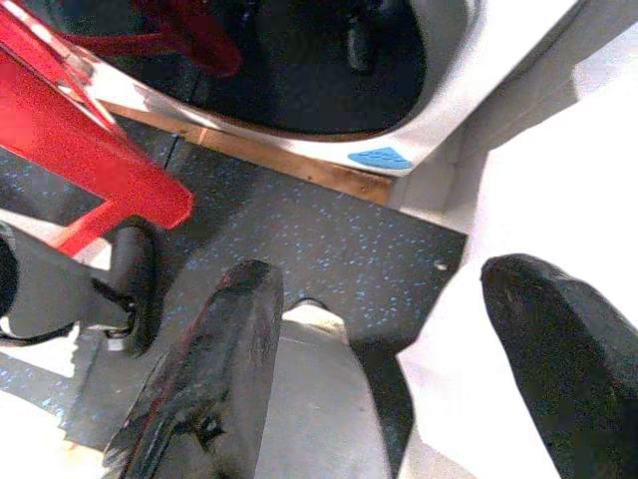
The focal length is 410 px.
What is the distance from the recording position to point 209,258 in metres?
0.63

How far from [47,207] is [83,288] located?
305 millimetres

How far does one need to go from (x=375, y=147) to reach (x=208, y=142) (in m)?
0.31

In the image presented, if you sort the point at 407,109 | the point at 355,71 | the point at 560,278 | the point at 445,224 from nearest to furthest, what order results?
the point at 560,278
the point at 407,109
the point at 355,71
the point at 445,224

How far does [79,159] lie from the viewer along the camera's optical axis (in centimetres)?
40.5

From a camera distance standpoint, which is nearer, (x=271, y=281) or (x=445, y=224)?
(x=271, y=281)

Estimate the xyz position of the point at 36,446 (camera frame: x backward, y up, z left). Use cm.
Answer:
(-67.2, -34.9, 47.1)

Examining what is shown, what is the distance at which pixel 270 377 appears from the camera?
8.3cm

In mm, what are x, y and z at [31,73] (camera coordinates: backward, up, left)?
(-337, 137, 241)

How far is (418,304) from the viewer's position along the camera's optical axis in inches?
24.52

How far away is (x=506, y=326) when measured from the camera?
92 mm

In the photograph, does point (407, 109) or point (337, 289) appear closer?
point (407, 109)

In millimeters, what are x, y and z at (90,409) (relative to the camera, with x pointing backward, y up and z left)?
(-615, -265, 351)

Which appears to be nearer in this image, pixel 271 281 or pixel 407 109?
pixel 271 281

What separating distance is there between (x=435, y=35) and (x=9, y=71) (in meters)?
0.33

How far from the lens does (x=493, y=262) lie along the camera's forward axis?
97 mm

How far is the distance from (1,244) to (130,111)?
49.7cm

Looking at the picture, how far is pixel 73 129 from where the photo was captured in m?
0.38

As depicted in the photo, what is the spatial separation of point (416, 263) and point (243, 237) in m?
0.27

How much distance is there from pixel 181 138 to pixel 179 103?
5.5cm

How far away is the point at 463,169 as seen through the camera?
30.03 inches

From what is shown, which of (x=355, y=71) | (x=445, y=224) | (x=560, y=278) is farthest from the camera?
(x=445, y=224)

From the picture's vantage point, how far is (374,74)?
575 millimetres
